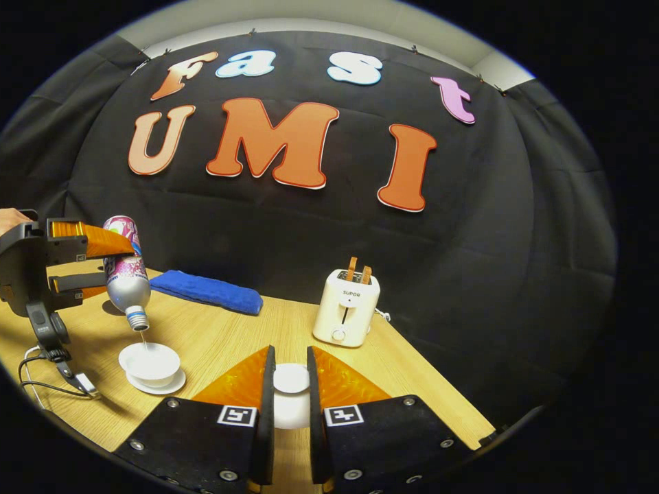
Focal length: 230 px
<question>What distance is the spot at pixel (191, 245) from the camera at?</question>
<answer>roughly 0.602 metres</answer>
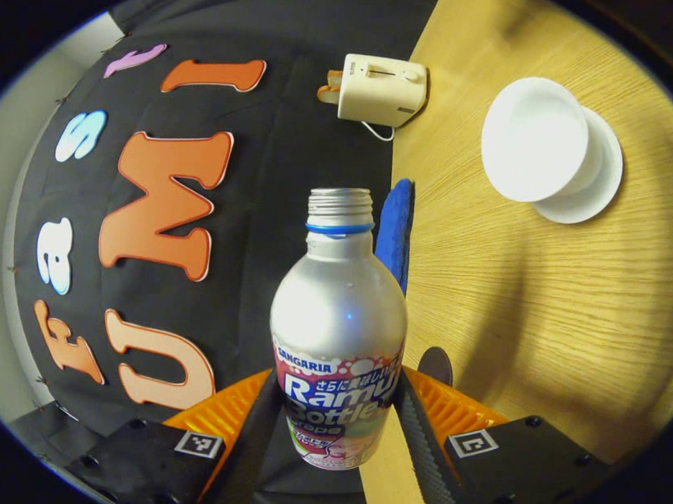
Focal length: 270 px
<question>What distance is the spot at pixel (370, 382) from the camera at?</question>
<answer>roughly 0.093 metres</answer>
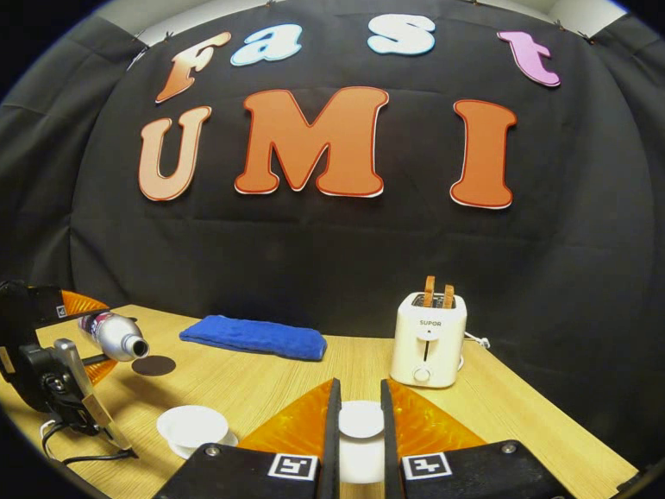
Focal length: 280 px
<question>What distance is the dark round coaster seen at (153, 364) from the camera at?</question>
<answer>roughly 0.432 metres</answer>
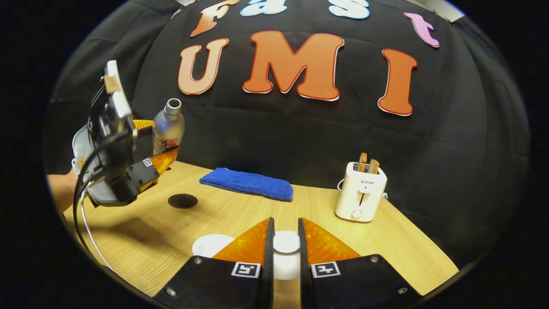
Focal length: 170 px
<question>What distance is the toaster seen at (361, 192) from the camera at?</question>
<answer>roughly 0.368 metres</answer>
